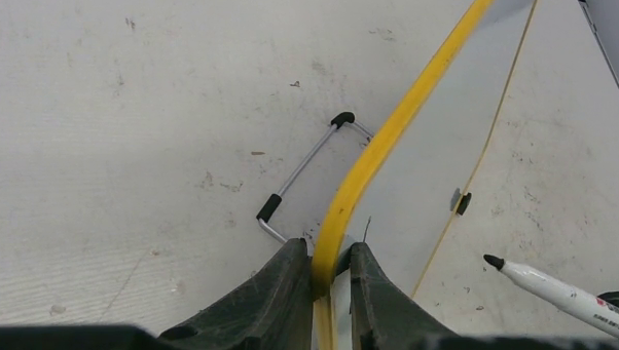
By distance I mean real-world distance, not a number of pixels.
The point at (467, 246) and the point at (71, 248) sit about 37.2 cm from each other.
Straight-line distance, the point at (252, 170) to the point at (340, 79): 15.7 cm.
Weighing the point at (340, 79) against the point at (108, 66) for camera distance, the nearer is the point at (108, 66).
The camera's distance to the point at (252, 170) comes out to 40.1 cm.
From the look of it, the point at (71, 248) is 32.0 cm from the camera.
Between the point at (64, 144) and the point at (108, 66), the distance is 7.9 cm.
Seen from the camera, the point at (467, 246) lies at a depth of 47.1 cm.
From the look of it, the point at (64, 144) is 34.6 cm from the camera.
